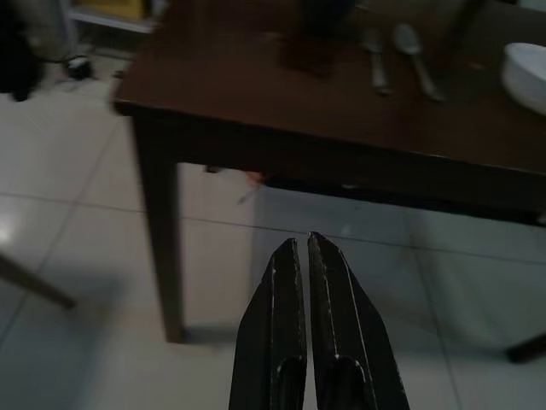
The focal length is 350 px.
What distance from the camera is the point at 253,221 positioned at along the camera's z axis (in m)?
1.092

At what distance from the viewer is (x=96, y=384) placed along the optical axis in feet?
2.494

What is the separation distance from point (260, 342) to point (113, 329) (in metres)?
0.874

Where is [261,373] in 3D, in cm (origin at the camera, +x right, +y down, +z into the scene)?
(-0.3, 3.2, 6.6)

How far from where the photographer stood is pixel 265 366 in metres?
0.067

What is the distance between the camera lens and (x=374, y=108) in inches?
15.14

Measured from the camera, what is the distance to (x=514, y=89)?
45.6cm

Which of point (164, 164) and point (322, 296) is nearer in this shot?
point (322, 296)

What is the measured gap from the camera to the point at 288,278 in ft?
0.279

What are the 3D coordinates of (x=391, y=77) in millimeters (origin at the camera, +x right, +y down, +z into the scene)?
(143, -160, 437)

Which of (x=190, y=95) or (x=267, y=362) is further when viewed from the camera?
(x=190, y=95)

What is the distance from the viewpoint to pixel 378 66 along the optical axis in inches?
17.83

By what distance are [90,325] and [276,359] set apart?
0.901 metres

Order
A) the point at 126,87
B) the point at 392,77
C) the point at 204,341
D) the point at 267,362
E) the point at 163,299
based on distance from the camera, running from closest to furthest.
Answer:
the point at 267,362 < the point at 126,87 < the point at 392,77 < the point at 163,299 < the point at 204,341

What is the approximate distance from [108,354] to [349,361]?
878mm

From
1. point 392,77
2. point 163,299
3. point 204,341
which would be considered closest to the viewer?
point 392,77

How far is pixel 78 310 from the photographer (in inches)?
32.67

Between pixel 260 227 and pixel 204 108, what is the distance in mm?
764

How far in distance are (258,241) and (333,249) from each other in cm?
95.5

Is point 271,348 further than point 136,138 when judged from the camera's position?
No

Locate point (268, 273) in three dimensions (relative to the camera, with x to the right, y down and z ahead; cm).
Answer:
(-0.2, 1.8, 9.0)

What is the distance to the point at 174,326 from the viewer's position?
74.9 centimetres

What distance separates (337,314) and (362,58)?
454 millimetres
